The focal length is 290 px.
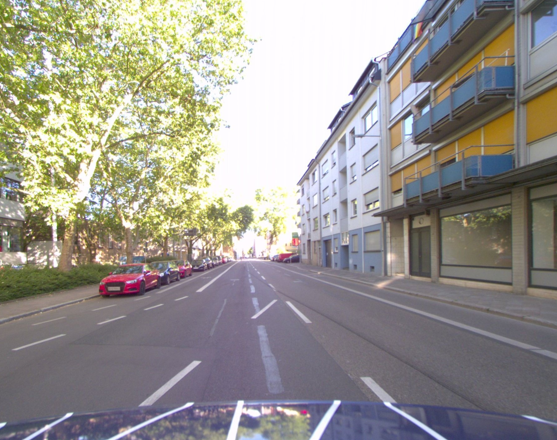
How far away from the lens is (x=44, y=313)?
320 inches

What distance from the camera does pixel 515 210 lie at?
10.4 m

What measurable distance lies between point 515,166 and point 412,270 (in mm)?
6868

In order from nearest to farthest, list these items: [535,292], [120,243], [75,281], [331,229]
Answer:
[535,292]
[75,281]
[331,229]
[120,243]

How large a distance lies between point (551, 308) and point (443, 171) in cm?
533

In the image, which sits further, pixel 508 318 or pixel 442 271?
pixel 442 271

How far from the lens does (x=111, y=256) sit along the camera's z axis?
4741cm

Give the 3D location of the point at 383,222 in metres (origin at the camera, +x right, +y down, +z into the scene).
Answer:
(6.16, 0.29, 18.34)

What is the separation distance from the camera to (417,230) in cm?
1566

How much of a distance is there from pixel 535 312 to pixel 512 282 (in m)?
2.79

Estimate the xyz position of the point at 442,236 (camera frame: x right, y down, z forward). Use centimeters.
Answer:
(715, 89, 1383)

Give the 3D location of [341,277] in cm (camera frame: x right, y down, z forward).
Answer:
(418, 407, 2007)

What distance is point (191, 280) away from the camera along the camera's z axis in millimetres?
19755

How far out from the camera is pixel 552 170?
27.9 ft

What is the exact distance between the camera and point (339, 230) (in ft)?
89.9

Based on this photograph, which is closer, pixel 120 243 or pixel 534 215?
pixel 534 215

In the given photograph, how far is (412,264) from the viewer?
51.9ft

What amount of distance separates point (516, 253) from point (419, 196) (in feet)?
12.7

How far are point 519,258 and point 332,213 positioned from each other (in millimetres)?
19634

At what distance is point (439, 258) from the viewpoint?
45.3ft

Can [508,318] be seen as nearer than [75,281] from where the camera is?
Yes

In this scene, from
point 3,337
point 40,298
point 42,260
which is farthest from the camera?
point 42,260

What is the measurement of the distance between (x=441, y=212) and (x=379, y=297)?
5213 mm
